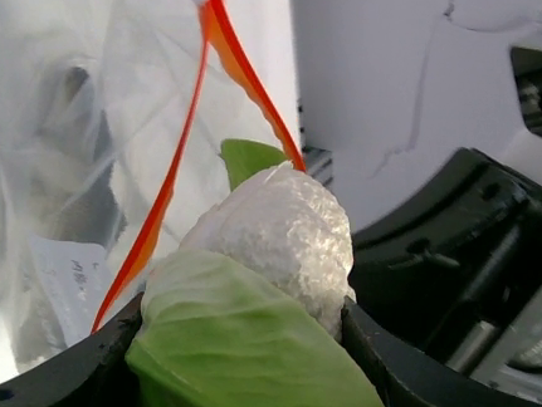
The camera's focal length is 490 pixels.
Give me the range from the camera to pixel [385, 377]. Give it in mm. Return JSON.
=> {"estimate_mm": 86}
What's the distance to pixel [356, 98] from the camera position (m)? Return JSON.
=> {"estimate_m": 0.672}
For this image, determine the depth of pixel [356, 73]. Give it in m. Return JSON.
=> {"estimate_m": 0.654}
